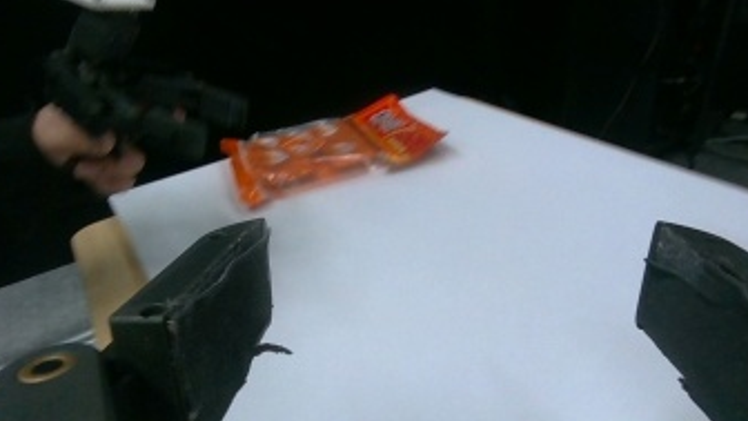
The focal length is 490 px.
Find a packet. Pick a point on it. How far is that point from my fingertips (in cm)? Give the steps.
Where the fingertips would meet: at (444, 254), depth ≈ 11.2 cm
Packet: at (288, 161), depth ≈ 56.4 cm
Forward = object depth - fingertip depth = 56.4 - 11.2 = 45.2 cm
Right of the fingertips ≈ -14.6 cm
Down from the fingertips ≈ -8.2 cm
Straight-line distance = √(forward² + right² + down²) = √(45.2² + (-14.6)² + (-8.2)²) = 48.2 cm
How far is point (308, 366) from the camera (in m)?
0.337
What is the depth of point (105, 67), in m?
0.358
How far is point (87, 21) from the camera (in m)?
0.343
